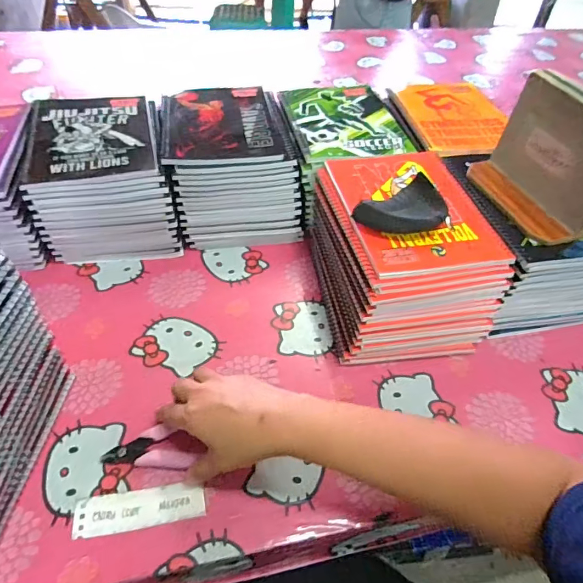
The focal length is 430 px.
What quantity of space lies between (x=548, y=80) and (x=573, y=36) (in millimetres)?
1159

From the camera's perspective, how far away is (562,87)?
1.440ft

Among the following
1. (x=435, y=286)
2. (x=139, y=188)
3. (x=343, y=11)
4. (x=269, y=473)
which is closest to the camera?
(x=269, y=473)

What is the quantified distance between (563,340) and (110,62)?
41.95 inches

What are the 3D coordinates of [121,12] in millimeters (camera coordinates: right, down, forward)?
(-928, -1521, 2356)

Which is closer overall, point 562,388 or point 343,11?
point 562,388

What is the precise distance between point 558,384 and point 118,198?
0.54 metres

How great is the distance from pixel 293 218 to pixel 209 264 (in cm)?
12.7

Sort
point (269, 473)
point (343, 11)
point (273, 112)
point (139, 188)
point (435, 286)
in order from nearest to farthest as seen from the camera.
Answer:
point (269, 473)
point (435, 286)
point (139, 188)
point (273, 112)
point (343, 11)

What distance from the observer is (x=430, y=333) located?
467mm

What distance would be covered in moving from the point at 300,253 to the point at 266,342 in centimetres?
15.0

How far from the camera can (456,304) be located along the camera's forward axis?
454 mm

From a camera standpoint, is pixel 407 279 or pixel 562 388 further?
pixel 562 388

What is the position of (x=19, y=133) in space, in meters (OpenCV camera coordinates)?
(-0.341, -0.198, 0.540)

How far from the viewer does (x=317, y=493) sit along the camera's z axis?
38.7 centimetres

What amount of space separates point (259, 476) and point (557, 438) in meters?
0.30

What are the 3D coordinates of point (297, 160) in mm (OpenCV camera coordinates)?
(8, -167, 547)

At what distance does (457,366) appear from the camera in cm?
48.1

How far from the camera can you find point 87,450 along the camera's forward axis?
1.311 ft

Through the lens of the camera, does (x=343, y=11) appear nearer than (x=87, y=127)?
No

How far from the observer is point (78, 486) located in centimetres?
37.9

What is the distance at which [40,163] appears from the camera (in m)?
0.50

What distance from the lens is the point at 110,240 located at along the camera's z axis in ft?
1.80
